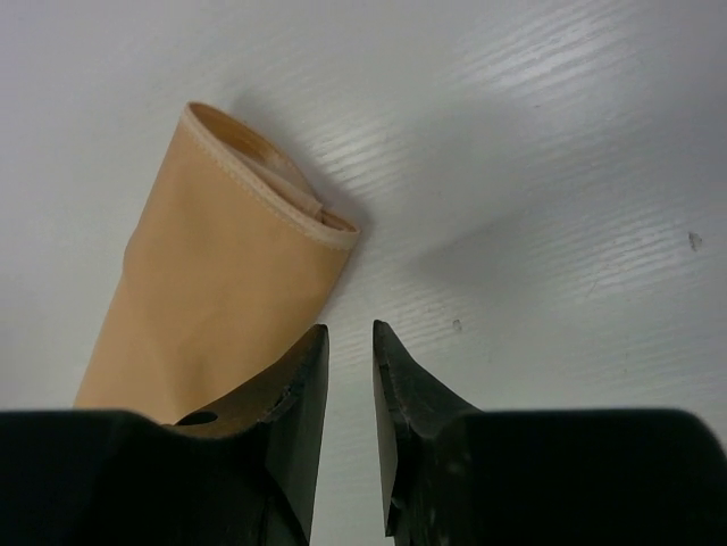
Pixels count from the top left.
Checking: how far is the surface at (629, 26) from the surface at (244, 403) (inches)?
6.5 in.
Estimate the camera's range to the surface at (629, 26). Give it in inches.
5.8 in.
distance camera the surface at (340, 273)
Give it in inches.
7.9 in.
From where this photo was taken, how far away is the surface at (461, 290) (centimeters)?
19.0 cm.
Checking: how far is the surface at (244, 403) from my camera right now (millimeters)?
83 mm.
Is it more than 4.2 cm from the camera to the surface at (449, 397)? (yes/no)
Yes.
